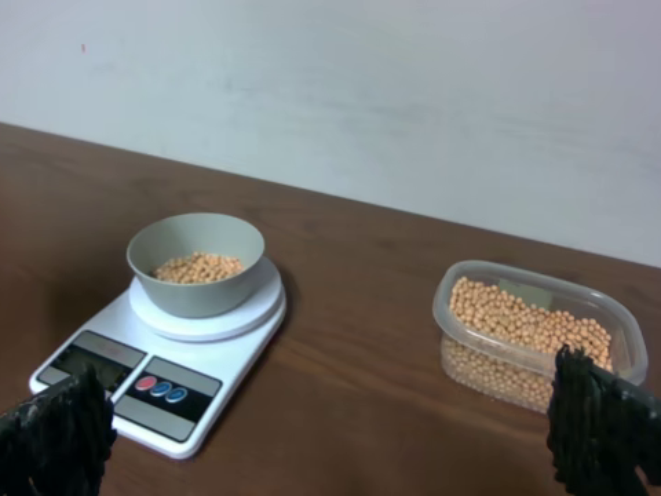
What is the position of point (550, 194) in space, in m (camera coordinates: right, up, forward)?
(0.287, 0.069, 0.589)

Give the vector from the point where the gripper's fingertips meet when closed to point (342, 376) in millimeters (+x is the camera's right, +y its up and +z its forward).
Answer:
(13, -77, 294)

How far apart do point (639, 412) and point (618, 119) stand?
0.56 meters

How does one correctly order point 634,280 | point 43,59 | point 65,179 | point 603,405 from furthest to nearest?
point 43,59 > point 65,179 > point 634,280 > point 603,405

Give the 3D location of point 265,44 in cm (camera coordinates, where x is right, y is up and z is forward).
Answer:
(-9.0, 28.0, 61.1)

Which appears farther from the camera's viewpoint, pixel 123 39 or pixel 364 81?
pixel 123 39

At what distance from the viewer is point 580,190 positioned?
57.4 cm

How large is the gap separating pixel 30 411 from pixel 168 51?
0.70 meters

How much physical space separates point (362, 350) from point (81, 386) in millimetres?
345

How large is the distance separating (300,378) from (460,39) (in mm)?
431

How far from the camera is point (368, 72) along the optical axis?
0.59 m

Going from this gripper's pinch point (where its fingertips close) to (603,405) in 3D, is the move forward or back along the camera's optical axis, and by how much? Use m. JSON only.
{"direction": "back", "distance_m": 0.018}

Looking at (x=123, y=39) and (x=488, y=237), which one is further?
(x=123, y=39)

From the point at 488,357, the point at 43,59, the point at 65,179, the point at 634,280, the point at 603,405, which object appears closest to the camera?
the point at 603,405

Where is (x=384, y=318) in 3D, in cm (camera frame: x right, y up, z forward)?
(5.5, -7.2, 45.7)

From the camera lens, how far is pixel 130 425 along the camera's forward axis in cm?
31.6

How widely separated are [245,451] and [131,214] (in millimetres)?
397

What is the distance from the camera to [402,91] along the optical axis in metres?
0.58

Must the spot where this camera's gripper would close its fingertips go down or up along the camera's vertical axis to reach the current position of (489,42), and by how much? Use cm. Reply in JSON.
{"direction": "up", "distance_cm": 27.6}

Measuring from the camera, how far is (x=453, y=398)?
1.235ft

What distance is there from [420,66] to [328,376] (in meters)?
0.40

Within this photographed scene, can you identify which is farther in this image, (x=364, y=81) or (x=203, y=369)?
(x=364, y=81)

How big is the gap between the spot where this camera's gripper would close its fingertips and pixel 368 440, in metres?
0.27

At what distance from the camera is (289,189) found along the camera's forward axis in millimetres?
700

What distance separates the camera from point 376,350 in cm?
41.8

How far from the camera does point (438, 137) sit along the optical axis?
0.60m

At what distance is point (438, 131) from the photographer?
595 mm
